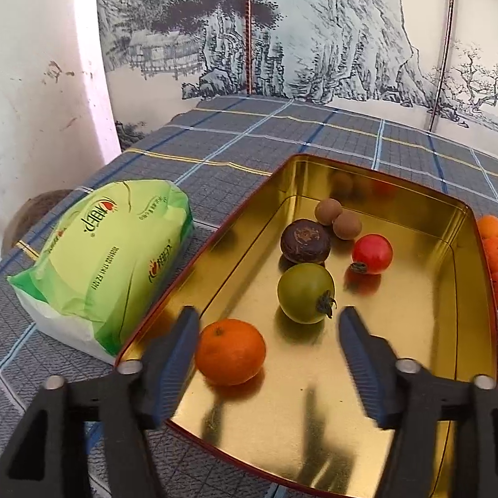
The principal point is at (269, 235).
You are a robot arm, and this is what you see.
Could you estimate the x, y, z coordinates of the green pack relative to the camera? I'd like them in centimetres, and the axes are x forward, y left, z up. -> [14.1, 9.2, -0.9]
